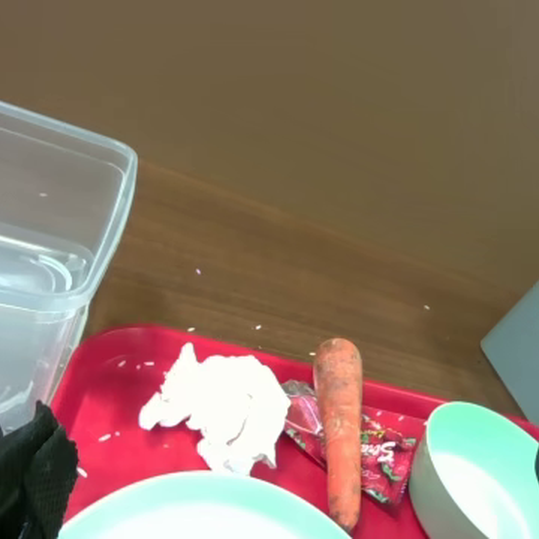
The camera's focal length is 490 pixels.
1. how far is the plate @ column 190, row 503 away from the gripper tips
18.2 cm
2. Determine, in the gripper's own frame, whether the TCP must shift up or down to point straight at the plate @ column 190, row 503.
down
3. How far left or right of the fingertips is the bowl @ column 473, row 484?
12.3 cm to the right
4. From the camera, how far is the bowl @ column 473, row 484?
35.4 cm
